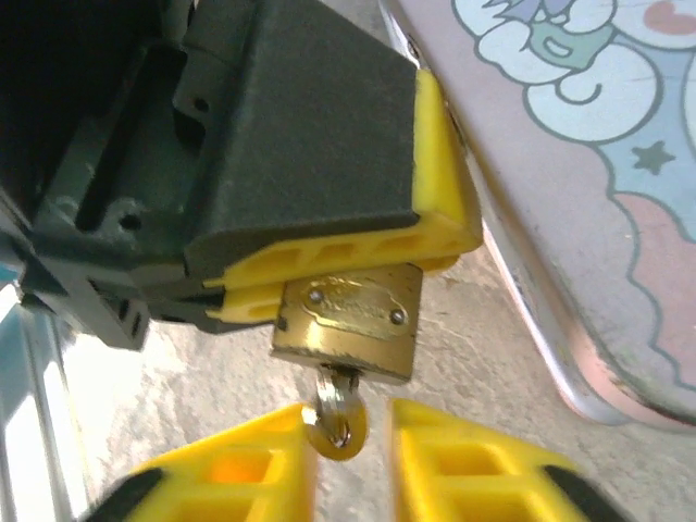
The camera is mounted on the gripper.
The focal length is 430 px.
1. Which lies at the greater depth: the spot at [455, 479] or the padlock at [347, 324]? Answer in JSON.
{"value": "padlock at [347, 324]"}
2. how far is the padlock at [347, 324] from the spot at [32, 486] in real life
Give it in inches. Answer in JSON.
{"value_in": 7.8}
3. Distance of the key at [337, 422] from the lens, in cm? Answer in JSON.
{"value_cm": 8.5}
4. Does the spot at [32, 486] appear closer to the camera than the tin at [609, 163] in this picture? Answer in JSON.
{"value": false}
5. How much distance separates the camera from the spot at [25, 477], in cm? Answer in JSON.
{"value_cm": 19.4}
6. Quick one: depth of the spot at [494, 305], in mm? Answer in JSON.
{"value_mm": 144}
